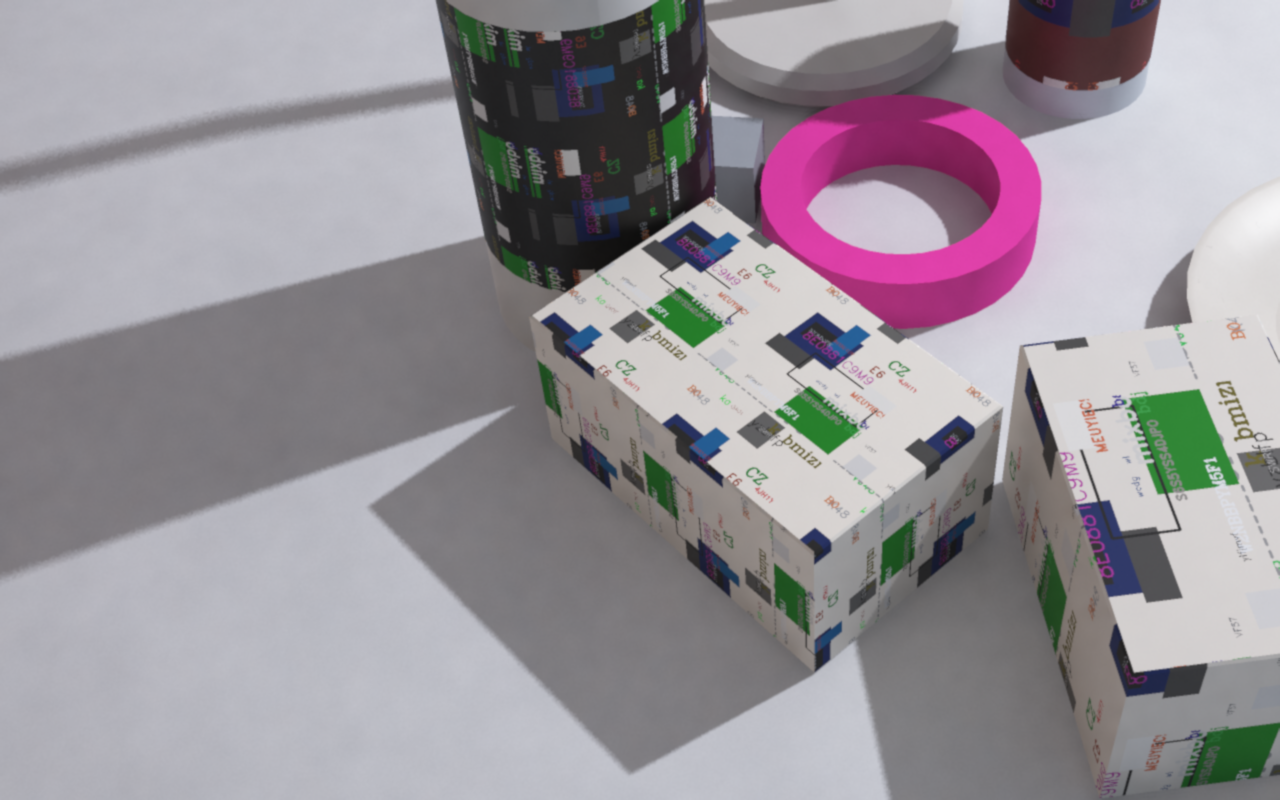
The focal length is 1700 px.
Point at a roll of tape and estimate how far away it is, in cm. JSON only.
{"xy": [918, 144], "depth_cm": 68.7}
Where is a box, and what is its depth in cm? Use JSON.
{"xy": [1157, 544], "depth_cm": 48.2}
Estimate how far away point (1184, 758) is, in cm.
49.5
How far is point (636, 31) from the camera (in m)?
0.528
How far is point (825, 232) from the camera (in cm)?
64.1
